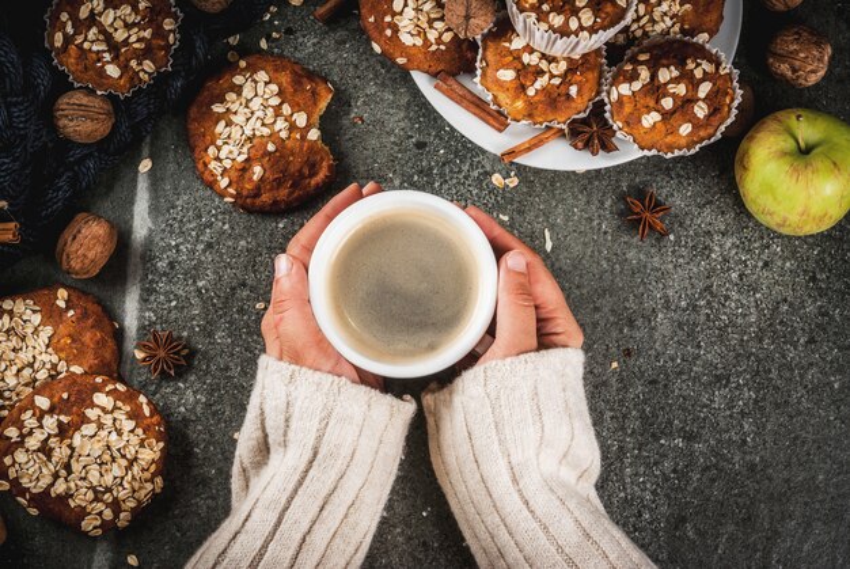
Depth of the green apple from the viewer in centimeters? Reply in plain English. Its depth is about 59.8 centimeters.
I'm wondering whether the baked good with seeds at (262, 133) is less wide than 5 centimeters. no
How far from the camera would you say the baked good with seeds at (262, 133) is in centimeters? Reply in plain English. Roughly 61.9 centimeters.
Edge to edge, how wide is the white paper muffin liner at (683, 150) in centimeters? Reply in plain English. Around 7.5 centimeters, I'd say.
